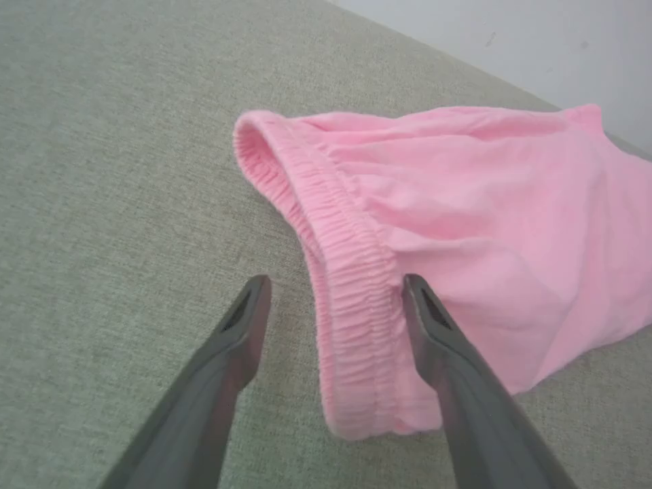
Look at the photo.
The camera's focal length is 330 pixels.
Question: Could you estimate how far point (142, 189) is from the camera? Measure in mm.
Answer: 148 mm

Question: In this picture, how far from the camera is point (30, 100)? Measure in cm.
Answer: 15.9 cm

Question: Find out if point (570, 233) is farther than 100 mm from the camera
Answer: yes

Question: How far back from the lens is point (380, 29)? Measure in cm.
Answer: 32.0 cm

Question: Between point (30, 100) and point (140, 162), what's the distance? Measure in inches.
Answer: 2.5 in

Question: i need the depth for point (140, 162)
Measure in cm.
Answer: 15.4 cm

